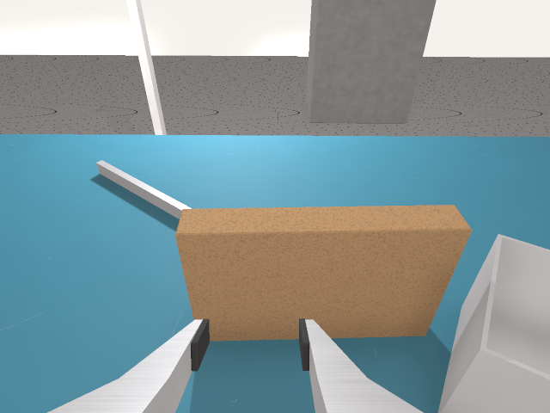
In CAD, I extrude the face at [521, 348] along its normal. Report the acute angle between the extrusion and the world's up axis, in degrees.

0 deg.

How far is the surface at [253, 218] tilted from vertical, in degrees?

90 deg.

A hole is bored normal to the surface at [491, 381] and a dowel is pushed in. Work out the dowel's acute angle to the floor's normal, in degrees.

90 deg.

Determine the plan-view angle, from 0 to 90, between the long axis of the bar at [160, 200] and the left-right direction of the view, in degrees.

37 deg.

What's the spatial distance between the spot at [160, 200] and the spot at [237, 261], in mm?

218 mm.

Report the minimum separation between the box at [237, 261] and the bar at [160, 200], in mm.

123 mm.

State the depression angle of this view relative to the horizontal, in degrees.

37 deg.

